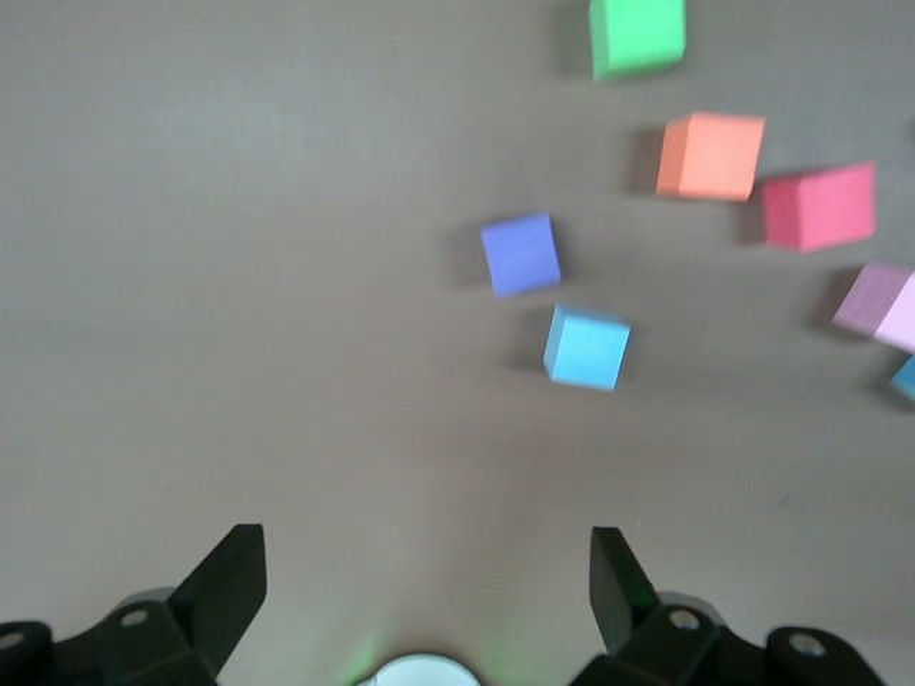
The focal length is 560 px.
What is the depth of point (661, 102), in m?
0.505
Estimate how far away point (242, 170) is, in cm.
52.5
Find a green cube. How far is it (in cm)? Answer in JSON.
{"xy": [636, 36], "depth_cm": 43.5}
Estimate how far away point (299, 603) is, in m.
0.662
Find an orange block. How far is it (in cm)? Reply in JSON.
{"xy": [709, 155], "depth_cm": 46.1}
